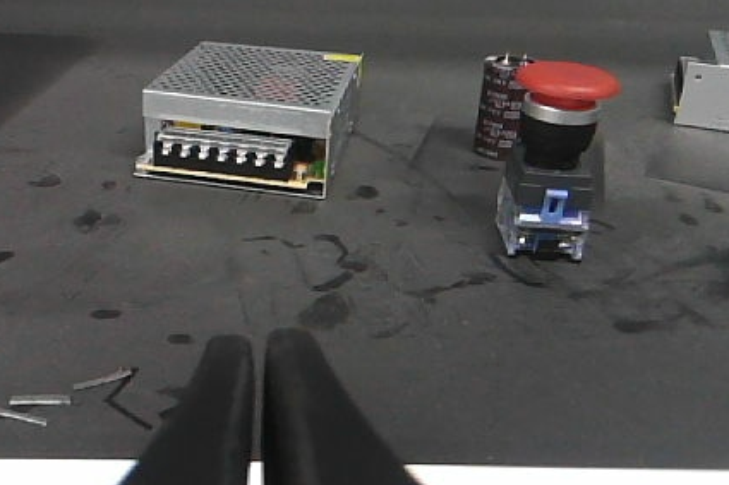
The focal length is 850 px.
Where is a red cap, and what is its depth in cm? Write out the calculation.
Location: (566, 86)
Endpoints: (524, 85), (620, 85)
Size in the image = 620 − 524 = 96 px
True size ≈ 3.7 cm
Distance from the camera = focal length × true size ÷ size in the image = 850 × 3.7 ÷ 96 = 32.8 cm
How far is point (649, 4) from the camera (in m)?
0.846
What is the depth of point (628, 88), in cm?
59.1
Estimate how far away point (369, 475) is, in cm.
8.1
